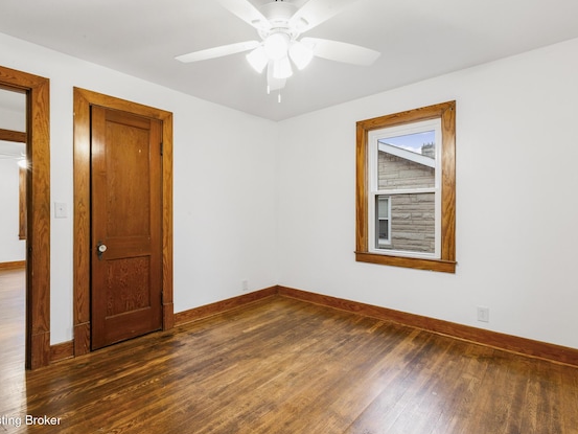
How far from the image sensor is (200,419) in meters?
1.80

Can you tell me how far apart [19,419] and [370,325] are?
117 inches

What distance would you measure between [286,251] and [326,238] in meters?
0.72

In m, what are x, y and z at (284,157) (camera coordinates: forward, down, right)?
(4.49, -0.89, -0.07)

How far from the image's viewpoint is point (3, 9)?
6.34 ft

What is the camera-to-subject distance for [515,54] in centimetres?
271

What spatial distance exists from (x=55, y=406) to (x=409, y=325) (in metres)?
3.15

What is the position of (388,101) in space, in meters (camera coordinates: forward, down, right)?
(3.47, -1.30, 1.12)

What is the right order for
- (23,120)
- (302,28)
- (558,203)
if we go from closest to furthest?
(302,28) → (558,203) → (23,120)

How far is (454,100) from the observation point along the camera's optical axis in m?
3.03

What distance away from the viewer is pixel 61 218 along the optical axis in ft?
8.20

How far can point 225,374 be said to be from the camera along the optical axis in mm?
2307

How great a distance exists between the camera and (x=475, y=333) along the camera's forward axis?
2.93 meters

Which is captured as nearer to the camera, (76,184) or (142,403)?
(142,403)

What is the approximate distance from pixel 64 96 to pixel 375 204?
10.9 ft

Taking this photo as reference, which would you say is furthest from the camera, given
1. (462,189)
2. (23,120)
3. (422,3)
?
(23,120)

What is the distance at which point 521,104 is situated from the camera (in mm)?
2707

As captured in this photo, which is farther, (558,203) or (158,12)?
(558,203)

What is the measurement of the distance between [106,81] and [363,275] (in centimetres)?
341

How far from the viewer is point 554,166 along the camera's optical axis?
2.57 m

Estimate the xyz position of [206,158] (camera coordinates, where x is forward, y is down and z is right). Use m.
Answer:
(3.61, -0.71, -1.00)

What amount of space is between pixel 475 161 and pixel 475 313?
1.44m

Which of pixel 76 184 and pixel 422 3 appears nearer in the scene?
pixel 422 3
